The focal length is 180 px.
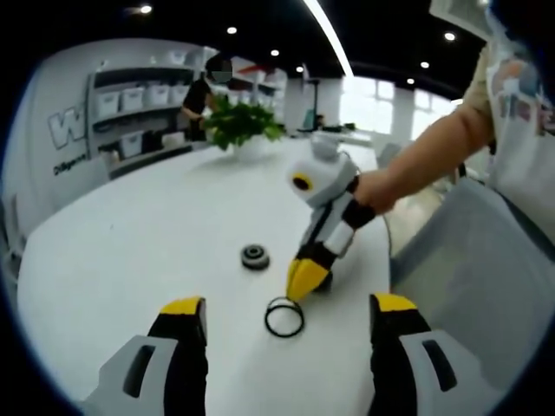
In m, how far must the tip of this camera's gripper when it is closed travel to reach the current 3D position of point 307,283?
0.064

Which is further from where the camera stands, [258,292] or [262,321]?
[258,292]

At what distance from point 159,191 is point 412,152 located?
0.666m

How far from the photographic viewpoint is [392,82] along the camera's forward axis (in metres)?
3.378

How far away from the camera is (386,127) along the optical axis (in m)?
3.974

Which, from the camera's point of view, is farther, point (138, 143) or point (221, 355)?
point (138, 143)

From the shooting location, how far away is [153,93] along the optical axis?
1.290 meters

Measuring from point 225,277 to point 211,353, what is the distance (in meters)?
0.113

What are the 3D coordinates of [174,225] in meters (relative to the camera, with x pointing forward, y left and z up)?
(0.342, 0.232, -0.027)

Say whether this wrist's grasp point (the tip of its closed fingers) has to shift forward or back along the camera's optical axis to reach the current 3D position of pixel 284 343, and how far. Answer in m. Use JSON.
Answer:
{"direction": "forward", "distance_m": 0.045}

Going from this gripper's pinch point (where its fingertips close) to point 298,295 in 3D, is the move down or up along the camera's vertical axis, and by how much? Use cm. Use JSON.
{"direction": "down", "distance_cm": 2.5}

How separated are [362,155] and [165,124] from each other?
257.9 centimetres

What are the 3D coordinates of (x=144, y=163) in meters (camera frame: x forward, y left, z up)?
(1.824, 1.809, 0.644)

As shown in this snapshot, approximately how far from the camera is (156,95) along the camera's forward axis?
1.340 meters

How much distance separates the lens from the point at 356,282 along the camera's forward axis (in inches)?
9.33

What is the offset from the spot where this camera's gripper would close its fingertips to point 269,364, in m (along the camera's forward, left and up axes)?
(0.022, 0.018, -0.092)

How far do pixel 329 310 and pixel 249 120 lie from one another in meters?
0.725

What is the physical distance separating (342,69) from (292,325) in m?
5.644

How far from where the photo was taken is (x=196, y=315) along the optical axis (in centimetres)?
8.1

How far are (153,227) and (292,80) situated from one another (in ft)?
18.432

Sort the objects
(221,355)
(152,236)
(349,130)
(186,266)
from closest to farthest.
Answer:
(221,355) < (186,266) < (152,236) < (349,130)

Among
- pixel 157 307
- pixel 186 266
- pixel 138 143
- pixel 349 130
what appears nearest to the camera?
pixel 157 307

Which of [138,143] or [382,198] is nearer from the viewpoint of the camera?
[382,198]

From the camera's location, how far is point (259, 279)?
9.50 inches

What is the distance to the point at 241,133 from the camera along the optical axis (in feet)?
2.336

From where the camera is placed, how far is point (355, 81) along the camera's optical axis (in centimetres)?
379.3

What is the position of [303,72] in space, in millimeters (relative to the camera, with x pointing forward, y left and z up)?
(1597, -207, 1551)
